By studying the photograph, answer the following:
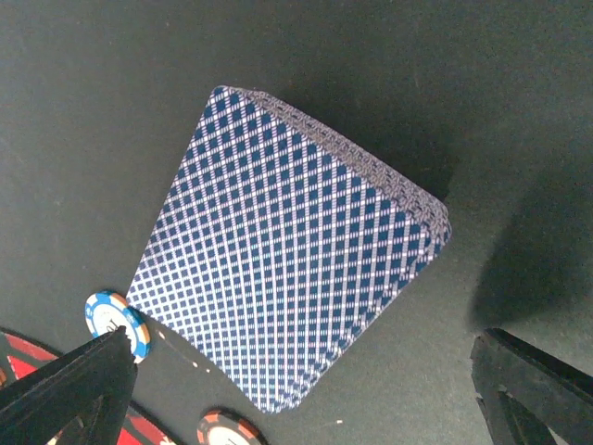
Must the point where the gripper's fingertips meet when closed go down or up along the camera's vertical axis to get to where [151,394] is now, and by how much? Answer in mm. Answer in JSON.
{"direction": "down", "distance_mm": 54}

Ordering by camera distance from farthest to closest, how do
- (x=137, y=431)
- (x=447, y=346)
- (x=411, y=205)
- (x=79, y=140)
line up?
(x=137, y=431)
(x=79, y=140)
(x=447, y=346)
(x=411, y=205)

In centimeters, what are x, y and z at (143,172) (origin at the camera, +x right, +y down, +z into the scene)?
(-5.6, -1.9, 13.5)

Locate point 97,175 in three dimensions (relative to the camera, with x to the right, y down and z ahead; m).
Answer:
(-0.079, -0.020, 0.146)

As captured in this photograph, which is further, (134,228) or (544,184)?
(134,228)

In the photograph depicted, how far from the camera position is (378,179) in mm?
86

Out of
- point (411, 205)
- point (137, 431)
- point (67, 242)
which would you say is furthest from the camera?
point (137, 431)

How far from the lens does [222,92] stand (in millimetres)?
84

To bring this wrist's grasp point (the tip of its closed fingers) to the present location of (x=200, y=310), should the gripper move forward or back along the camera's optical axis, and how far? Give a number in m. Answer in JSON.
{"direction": "forward", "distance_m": 0.019}

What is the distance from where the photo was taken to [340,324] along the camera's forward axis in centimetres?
9.6

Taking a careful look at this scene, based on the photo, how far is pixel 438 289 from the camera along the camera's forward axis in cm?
10.3

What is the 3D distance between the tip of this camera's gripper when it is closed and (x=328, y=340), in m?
0.008

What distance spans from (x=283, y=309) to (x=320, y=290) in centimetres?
1.4

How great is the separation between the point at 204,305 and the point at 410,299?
6.3 cm

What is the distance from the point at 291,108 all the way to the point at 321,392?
0.102m

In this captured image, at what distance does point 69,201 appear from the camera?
16.0 centimetres

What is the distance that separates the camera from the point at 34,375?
68mm

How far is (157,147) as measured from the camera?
128mm

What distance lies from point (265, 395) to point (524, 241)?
0.089 meters

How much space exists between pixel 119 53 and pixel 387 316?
12.4 cm

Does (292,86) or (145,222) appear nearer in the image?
(292,86)

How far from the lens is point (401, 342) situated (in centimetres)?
11.4

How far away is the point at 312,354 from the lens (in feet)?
0.339

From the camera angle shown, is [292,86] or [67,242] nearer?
[292,86]

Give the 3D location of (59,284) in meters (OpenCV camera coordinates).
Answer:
(-0.121, 0.031, 0.186)

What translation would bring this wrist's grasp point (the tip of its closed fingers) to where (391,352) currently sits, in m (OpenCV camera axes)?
(0.029, 0.008, 0.021)

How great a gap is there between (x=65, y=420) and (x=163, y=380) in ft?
0.378
